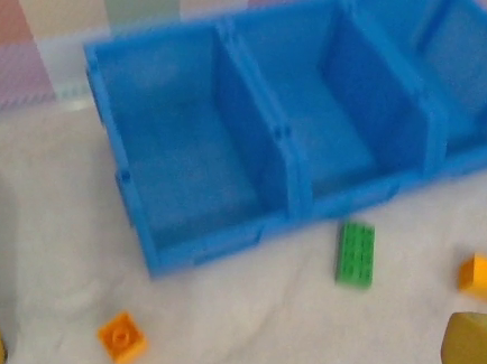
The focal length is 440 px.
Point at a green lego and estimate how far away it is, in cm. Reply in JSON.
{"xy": [354, 270], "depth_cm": 43.4}
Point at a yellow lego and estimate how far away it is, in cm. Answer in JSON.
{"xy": [486, 277], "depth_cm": 42.3}
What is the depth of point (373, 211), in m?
0.49
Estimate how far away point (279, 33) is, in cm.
52.4
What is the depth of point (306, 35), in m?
0.54
